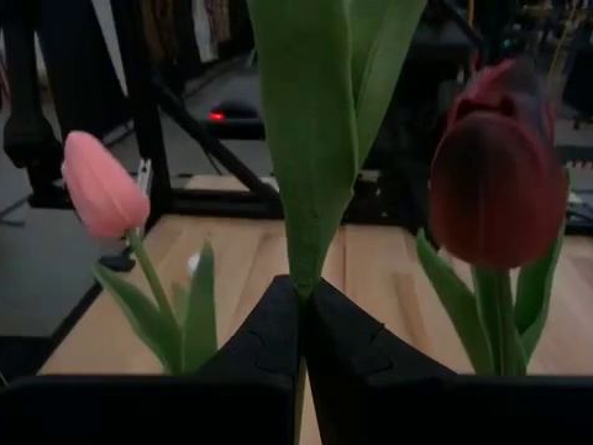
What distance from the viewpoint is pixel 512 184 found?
0.319ft

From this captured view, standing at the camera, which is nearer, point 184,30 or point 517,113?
point 517,113

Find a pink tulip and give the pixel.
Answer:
[105, 186]

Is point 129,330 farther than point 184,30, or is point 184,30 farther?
point 184,30

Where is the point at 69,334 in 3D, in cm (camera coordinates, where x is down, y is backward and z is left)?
(13.6, -46.3, 27.6)

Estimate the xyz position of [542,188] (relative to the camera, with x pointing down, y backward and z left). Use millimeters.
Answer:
(-8, -98, -57)

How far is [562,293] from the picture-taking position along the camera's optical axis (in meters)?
0.542

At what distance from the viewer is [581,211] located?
692mm

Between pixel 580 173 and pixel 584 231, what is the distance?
268.4 centimetres

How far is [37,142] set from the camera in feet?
2.221

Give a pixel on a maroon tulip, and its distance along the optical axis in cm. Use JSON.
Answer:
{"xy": [498, 167], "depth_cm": 9.7}

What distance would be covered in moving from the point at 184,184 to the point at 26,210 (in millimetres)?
2236

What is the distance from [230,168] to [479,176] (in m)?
0.593

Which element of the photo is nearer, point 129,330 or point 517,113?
point 517,113

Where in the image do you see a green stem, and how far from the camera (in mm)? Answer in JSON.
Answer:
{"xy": [315, 147], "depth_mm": 89}

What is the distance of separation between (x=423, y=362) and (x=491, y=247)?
0.169 ft

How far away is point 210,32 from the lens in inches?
208.88

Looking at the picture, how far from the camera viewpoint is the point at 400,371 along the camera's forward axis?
0.198ft

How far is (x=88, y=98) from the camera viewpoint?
10.581 ft

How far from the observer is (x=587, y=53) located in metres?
3.992
